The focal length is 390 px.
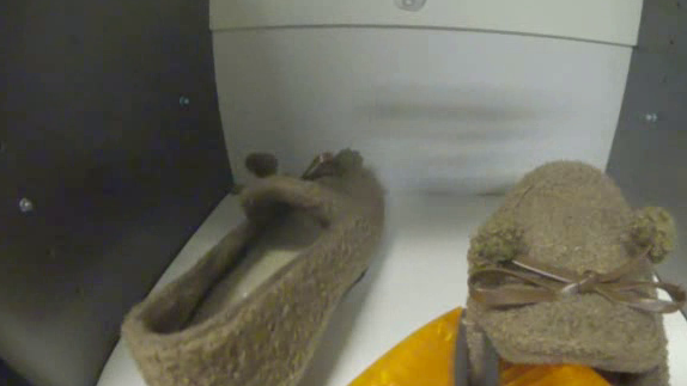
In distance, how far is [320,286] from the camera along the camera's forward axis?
0.168 meters

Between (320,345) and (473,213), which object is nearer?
(320,345)

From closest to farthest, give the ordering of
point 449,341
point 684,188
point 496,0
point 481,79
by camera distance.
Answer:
point 449,341
point 684,188
point 496,0
point 481,79

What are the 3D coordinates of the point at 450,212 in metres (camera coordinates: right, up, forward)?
(0.081, -0.017, 0.292)

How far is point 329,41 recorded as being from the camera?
0.890 feet

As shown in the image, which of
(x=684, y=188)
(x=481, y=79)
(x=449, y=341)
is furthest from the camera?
(x=481, y=79)

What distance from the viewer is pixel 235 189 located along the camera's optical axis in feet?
1.195

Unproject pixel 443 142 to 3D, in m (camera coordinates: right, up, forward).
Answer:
(0.077, 0.045, 0.297)

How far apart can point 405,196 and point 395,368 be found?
0.231m

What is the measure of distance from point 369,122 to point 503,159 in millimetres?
113

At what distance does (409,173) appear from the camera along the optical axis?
1.051ft

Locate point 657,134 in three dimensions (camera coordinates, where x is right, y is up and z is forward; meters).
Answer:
(0.199, 0.041, 0.191)

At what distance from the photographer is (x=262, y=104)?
1.032 feet

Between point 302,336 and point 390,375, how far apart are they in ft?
0.199

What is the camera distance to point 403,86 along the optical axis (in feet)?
0.912

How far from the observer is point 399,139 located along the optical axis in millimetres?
304

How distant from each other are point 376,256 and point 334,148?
4.63 inches

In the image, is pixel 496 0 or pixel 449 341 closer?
pixel 449 341

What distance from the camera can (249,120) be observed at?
1.072 ft

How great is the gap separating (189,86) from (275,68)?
0.071 m

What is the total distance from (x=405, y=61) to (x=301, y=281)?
0.194 m

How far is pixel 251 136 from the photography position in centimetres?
33.7
